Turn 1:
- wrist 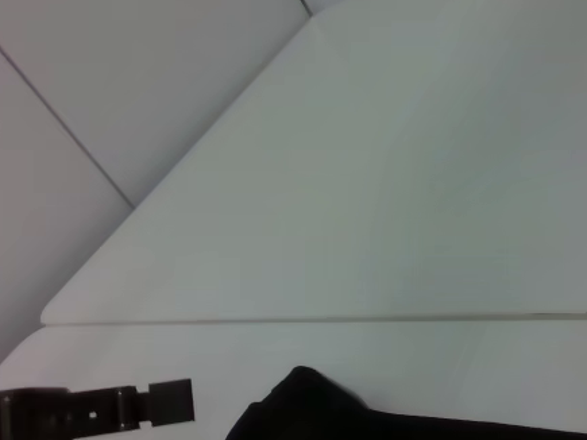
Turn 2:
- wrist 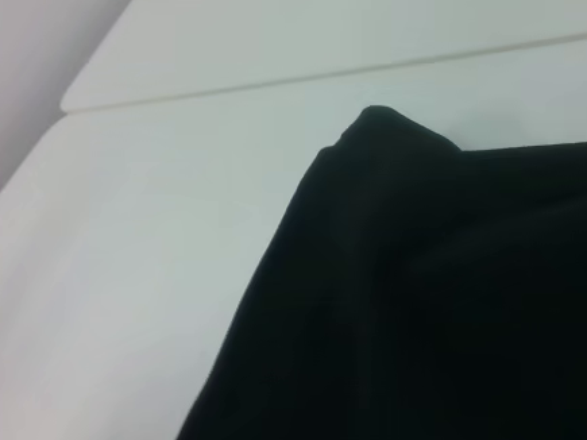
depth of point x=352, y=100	448 mm.
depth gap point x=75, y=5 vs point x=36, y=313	263 mm.
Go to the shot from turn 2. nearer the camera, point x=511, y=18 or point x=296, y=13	Point x=511, y=18.
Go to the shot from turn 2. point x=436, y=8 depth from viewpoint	452 mm.
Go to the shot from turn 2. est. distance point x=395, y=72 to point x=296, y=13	141 mm.
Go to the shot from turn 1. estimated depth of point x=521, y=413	376 mm.
